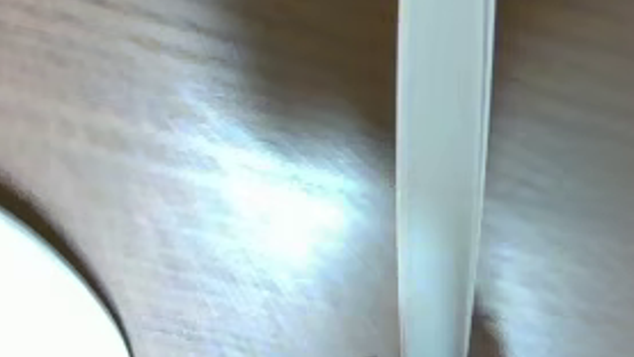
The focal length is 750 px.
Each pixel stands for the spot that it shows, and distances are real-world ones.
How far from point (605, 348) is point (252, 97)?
2.96 inches

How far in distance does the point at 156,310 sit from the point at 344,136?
0.156ft

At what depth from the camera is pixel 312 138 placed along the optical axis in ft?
0.373

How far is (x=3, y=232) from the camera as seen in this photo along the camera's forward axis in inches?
4.93

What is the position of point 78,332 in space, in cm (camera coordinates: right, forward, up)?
(-4.0, 13.4, -2.6)

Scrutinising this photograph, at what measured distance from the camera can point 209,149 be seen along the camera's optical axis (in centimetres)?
11.7

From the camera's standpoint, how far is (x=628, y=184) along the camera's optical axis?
110 mm

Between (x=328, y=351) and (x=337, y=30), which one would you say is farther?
(x=328, y=351)

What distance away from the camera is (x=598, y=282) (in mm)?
120

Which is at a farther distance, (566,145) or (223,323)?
(223,323)

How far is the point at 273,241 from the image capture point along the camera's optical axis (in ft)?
0.406

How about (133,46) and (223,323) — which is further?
(223,323)

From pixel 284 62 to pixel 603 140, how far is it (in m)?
0.049

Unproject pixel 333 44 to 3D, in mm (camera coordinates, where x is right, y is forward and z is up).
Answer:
(3, 106, 19)

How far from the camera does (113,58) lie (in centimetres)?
11.1

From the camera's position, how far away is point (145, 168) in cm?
12.0

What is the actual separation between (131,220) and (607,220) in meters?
0.076

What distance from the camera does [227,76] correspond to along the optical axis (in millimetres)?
110

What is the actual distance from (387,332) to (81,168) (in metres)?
0.057

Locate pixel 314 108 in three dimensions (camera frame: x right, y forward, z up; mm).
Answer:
(0, 111, 10)

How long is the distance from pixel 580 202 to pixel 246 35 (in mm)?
57
